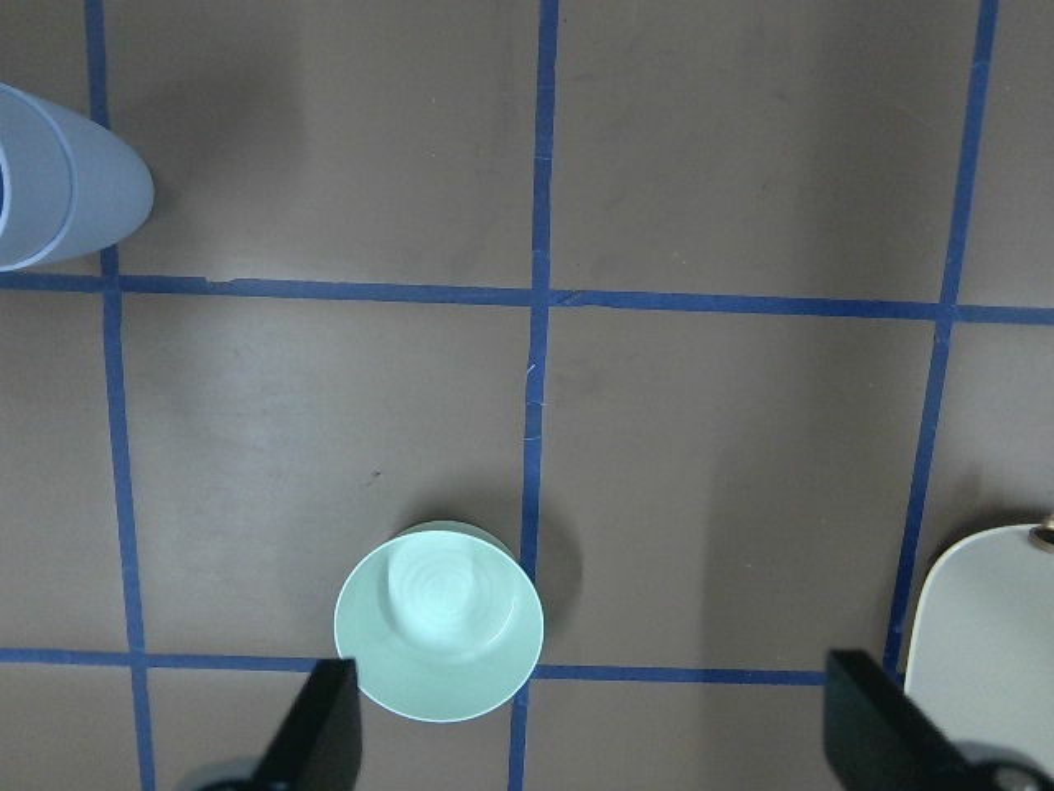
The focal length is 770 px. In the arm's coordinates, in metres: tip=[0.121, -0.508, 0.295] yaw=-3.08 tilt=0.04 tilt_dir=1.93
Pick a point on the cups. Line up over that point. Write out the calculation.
Cups: at (58, 188)
Where the gripper would land: (545, 417)
Offset right in the image ≈ -0.212 m
Offset up in the image ≈ 0.125 m
Image right, in the arm's axes = (cos(yaw), sin(yaw)) = (cos(-3.08), sin(-3.08)) = (-0.998, -0.062)
Image up, in the arm's axes = (-sin(yaw), cos(yaw)) = (0.062, -0.998)
Move = offset right × image right + offset up × image up = -0.212 × (-0.998, -0.062) + 0.125 × (0.062, -0.998) = (0.219, -0.112) m
Target = tip + move = (0.121, -0.508) + (0.219, -0.112) = (0.340, -0.620) m
Distance to move = √(0.219² + (-0.112)²) = 0.246 m
Lined up already (within 0.02 m)? 0.246 ≥ 0.02, so no
